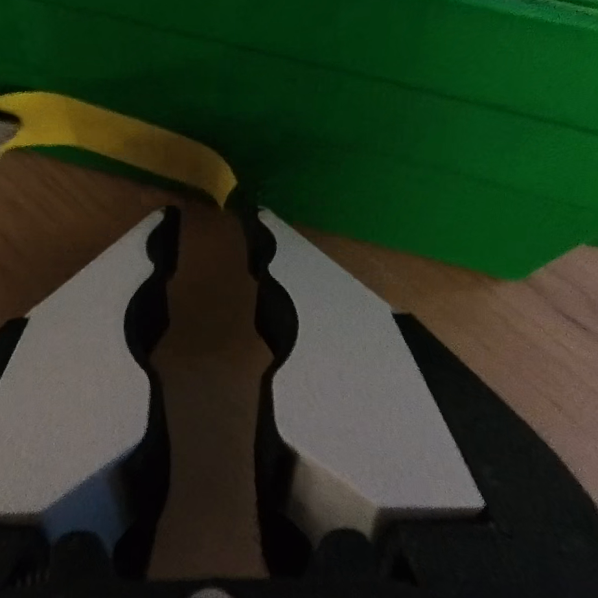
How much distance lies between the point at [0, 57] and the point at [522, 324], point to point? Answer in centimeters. 18.6
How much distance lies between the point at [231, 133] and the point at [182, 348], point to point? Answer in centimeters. 6.9
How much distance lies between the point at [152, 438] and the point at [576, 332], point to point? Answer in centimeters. 16.5
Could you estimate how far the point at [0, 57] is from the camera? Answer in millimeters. 133
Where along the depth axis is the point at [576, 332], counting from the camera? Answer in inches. 7.6
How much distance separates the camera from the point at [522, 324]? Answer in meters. 0.191
